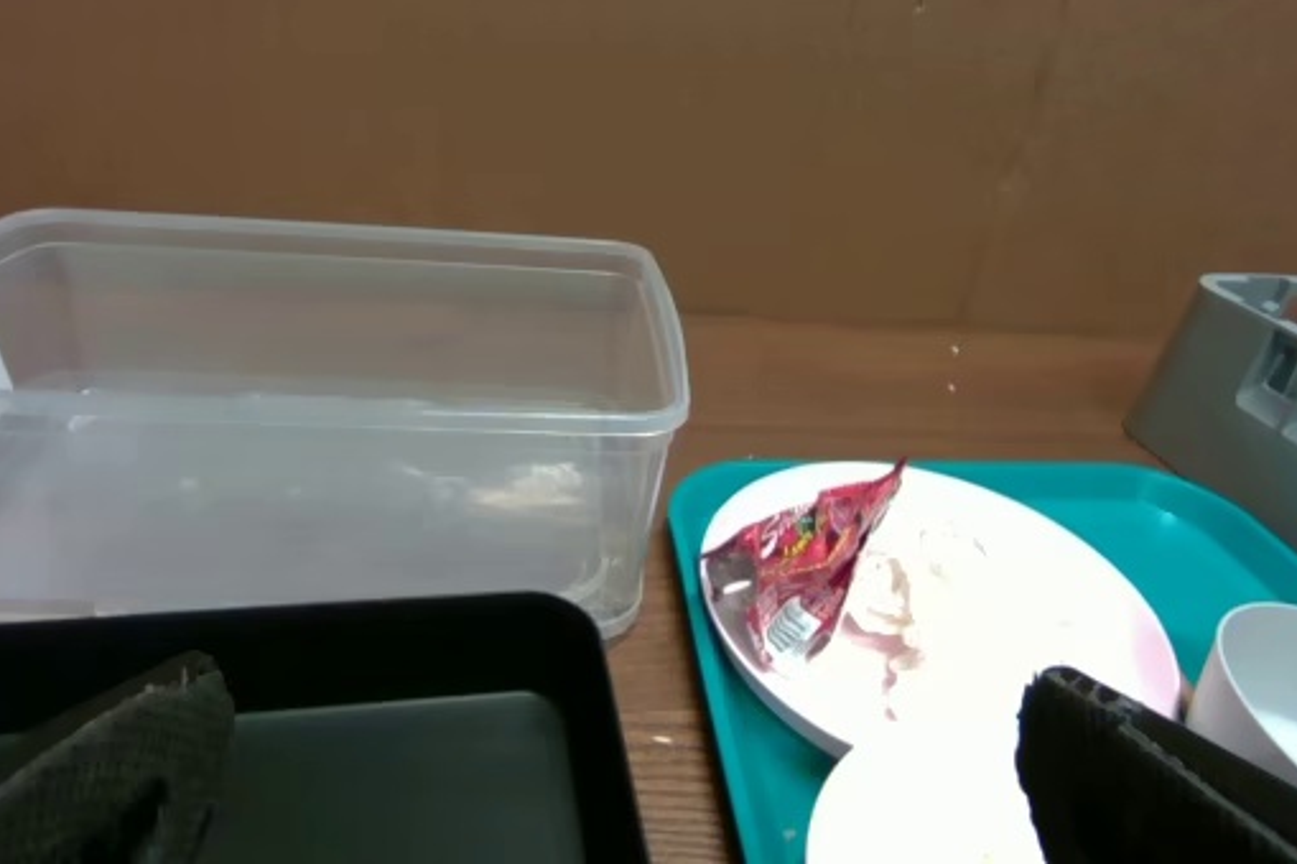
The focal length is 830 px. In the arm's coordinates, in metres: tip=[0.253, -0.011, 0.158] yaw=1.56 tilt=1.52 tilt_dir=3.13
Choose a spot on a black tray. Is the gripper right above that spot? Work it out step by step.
Black tray: pixel (431, 750)
Spot straight below the gripper: below the picture
Offset right in the picture ≈ -0.050 m
Offset up in the picture ≈ 0.119 m
Picture right, in the arm's axes = (cos(yaw), sin(yaw)) = (cos(1.56), sin(1.56)) = (0.011, 1.000)
Picture up, in the arm's axes = (-sin(yaw), cos(yaw)) = (-1.000, 0.011)
Move = offset right × picture right + offset up × picture up = -0.050 × (0.011, 1.000) + 0.119 × (-1.000, 0.011) = (-0.120, -0.049) m
Target = tip + move = (0.253, -0.011) + (-0.120, -0.049) = (0.133, -0.060) m
Length of the move = √((-0.120)² + (-0.049)²) = 0.130 m
Lined up (within 0.02 m)? 0.130 ≥ 0.02, so no
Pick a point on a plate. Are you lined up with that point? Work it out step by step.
Plate: pixel (1038, 607)
Spot straight below the gripper: below the picture
Offset right in the picture ≈ 0.195 m
Offset up in the picture ≈ 0.206 m
Picture right, in the arm's axes = (cos(yaw), sin(yaw)) = (cos(1.56), sin(1.56)) = (0.011, 1.000)
Picture up, in the arm's axes = (-sin(yaw), cos(yaw)) = (-1.000, 0.011)
Move = offset right × picture right + offset up × picture up = 0.195 × (0.011, 1.000) + 0.206 × (-1.000, 0.011) = (-0.204, 0.197) m
Target = tip + move = (0.253, -0.011) + (-0.204, 0.197) = (0.049, 0.186) m
Length of the move = √((-0.204)² + 0.197²) = 0.284 m
Lined up (within 0.02 m)? 0.284 ≥ 0.02, so no
